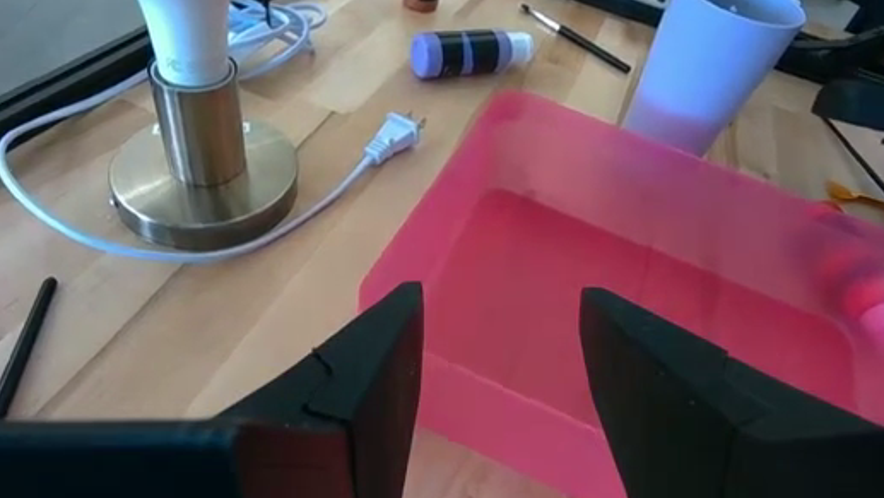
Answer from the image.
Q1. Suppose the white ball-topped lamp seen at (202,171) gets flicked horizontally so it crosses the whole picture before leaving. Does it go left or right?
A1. right

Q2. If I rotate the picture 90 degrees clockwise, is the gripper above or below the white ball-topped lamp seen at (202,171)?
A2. below

